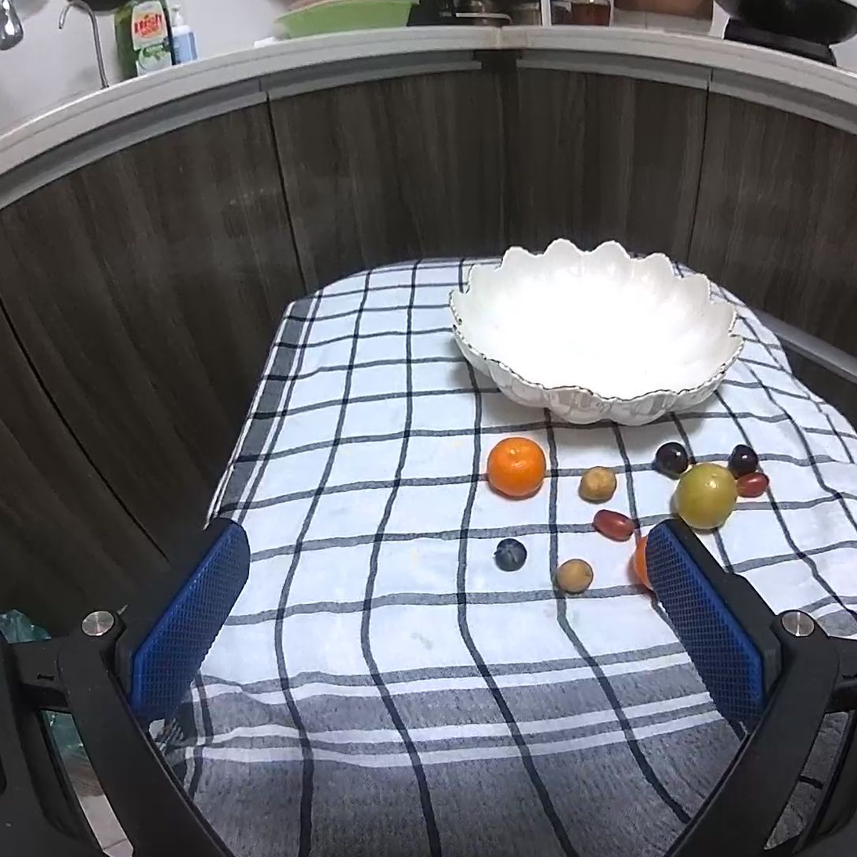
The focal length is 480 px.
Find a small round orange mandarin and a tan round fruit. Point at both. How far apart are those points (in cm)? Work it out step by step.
Small round orange mandarin: pixel (515, 461), depth ~ 33.8 cm
Tan round fruit: pixel (598, 482), depth ~ 33.1 cm
Difference across the image ~ 6.3 cm
Depth difference = 33.8 - 33.1 = 0.7 cm
Straight-line distance = sqrt(difference across the image**2 + depth difference**2) = sqrt(6.3**2 + 0.7**2) = 6.3 cm
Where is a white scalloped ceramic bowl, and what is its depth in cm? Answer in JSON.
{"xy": [598, 334], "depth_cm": 49.7}
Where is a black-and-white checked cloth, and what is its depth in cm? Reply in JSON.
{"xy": [394, 702], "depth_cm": 23.3}
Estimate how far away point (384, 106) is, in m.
0.620
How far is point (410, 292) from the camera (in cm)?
60.2
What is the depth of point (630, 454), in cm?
37.4
